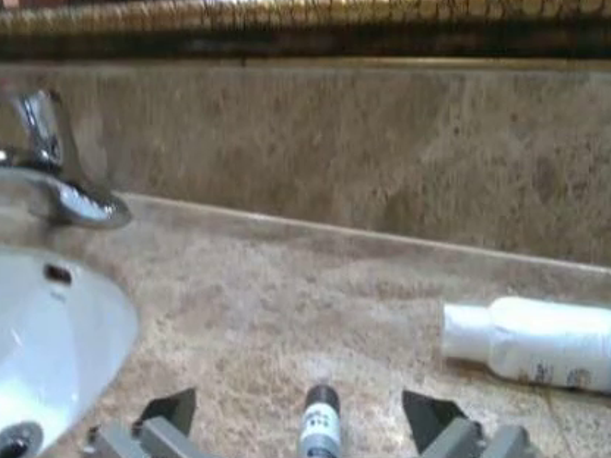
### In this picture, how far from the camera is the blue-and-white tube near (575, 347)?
about 289 mm

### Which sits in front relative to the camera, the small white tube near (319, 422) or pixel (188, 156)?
the small white tube near (319, 422)

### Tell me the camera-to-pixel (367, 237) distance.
about 489 mm

